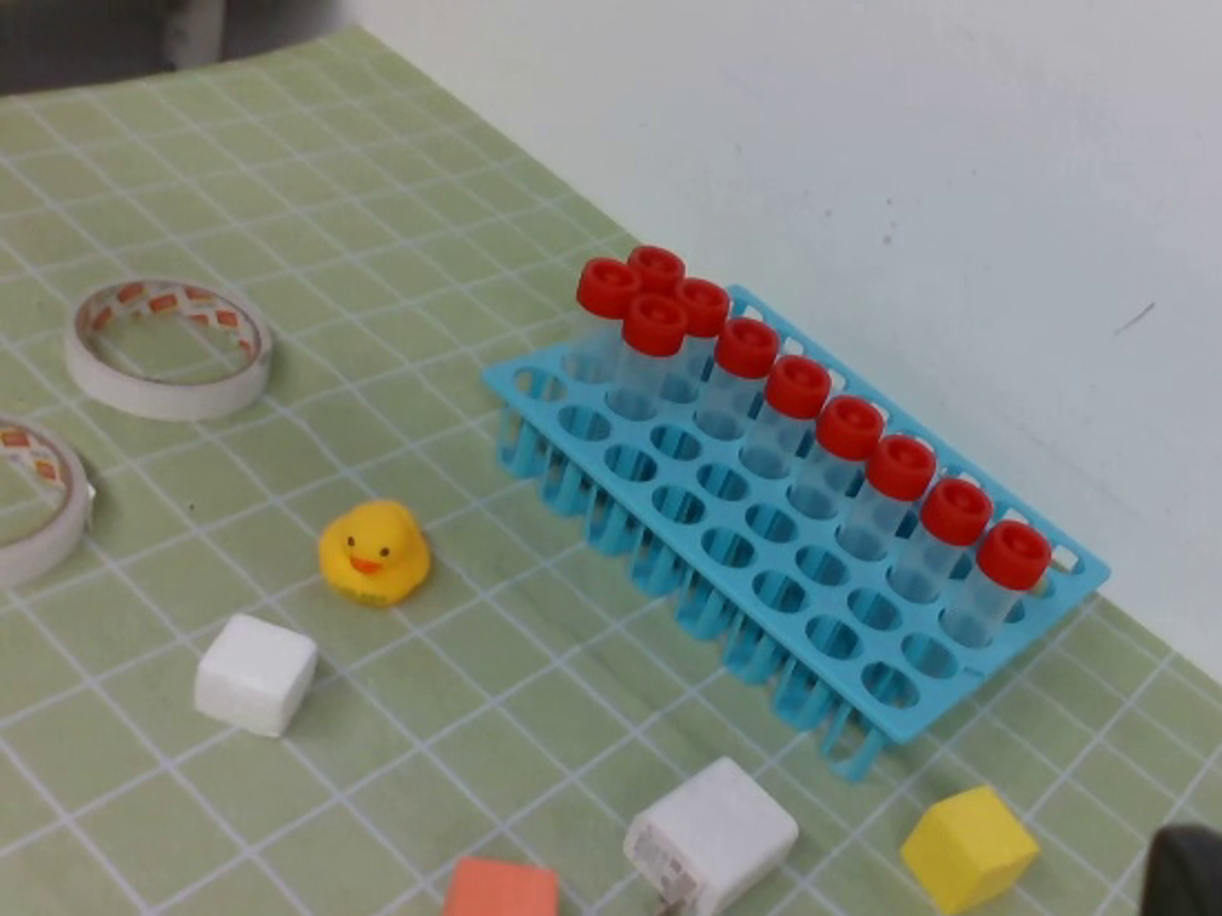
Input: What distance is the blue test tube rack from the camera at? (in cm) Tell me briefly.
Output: Its depth is about 64.2 centimetres.
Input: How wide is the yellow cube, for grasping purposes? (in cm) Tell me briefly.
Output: I'd say 4.7 centimetres.
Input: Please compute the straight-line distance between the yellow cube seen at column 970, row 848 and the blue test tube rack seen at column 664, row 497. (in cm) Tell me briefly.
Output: Straight line: 21.7 centimetres.
